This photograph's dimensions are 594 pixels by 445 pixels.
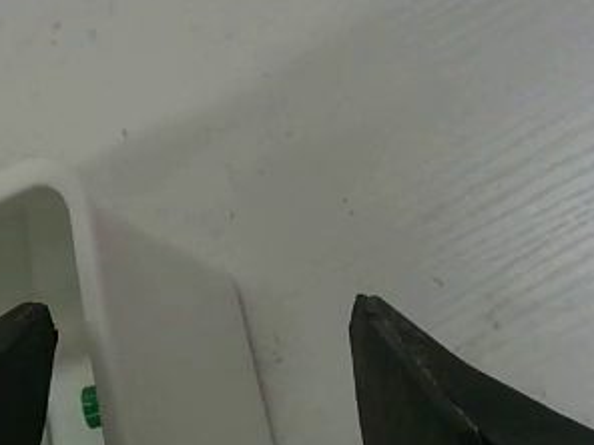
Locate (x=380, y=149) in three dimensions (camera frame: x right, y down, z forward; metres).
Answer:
(0.024, -0.022, 0.238)

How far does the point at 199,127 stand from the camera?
0.264 metres

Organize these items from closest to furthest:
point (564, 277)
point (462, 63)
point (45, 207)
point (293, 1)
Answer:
point (45, 207) < point (564, 277) < point (462, 63) < point (293, 1)

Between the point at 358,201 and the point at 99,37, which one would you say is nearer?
the point at 358,201

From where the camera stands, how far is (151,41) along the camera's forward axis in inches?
10.99

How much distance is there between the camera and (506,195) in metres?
0.221

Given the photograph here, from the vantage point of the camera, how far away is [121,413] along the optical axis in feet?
0.506

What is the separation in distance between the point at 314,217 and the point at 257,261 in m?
0.022

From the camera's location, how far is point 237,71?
262 millimetres

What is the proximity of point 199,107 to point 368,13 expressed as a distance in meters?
0.063

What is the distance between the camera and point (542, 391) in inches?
8.20

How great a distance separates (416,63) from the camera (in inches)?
9.38

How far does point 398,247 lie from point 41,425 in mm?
122

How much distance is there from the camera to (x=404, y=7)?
0.243 metres

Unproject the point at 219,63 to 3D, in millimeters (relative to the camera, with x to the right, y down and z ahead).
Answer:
(-26, -54, 265)

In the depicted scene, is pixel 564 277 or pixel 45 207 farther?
pixel 564 277

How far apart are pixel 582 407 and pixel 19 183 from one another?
0.483ft

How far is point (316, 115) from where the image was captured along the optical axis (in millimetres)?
248

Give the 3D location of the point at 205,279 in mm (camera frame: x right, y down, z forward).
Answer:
(-26, 16, 223)

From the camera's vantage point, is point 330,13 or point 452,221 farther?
point 330,13

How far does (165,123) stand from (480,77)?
0.344 feet

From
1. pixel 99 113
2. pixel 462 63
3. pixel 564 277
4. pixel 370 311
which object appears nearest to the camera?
pixel 370 311
